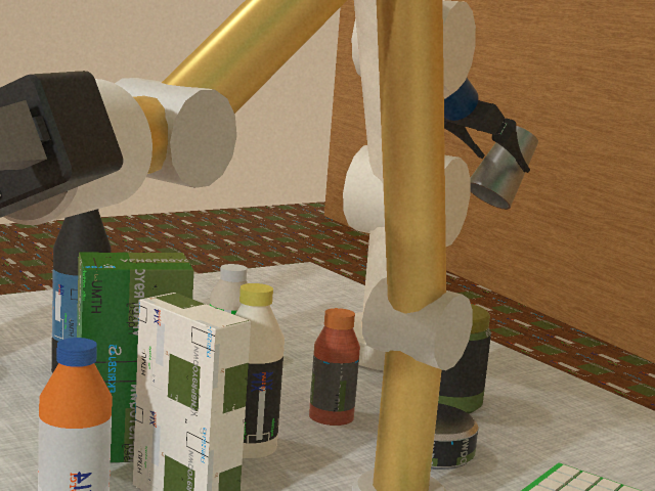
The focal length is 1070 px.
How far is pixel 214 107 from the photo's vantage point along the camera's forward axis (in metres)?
0.64

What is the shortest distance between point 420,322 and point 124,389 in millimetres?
287

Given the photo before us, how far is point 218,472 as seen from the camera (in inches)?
33.46

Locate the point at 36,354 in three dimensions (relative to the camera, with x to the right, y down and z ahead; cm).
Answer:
(-32.7, 12.2, 119.7)

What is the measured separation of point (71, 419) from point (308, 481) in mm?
238

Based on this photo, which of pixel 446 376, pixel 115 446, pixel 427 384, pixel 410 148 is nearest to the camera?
pixel 410 148

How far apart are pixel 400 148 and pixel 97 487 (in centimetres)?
35.3

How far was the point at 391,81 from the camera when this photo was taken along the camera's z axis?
74.3cm

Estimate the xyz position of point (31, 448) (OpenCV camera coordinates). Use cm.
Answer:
(-26.8, 18.4, 96.5)

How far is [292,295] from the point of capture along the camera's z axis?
1.50 meters

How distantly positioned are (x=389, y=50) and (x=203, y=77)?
0.15 m

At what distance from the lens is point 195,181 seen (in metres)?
0.64

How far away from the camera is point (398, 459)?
844 mm

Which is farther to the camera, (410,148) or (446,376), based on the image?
(446,376)

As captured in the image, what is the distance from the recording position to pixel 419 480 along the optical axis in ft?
2.79

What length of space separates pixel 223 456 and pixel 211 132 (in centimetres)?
31.4

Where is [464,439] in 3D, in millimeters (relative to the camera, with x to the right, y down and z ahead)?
(125, 178, 989)

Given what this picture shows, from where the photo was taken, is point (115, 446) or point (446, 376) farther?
point (446, 376)

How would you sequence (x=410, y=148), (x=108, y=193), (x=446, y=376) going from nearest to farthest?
(x=108, y=193), (x=410, y=148), (x=446, y=376)

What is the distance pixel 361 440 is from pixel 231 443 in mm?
219

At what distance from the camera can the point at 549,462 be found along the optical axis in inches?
40.39

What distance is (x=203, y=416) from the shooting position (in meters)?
0.84

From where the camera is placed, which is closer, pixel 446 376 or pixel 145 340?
pixel 145 340
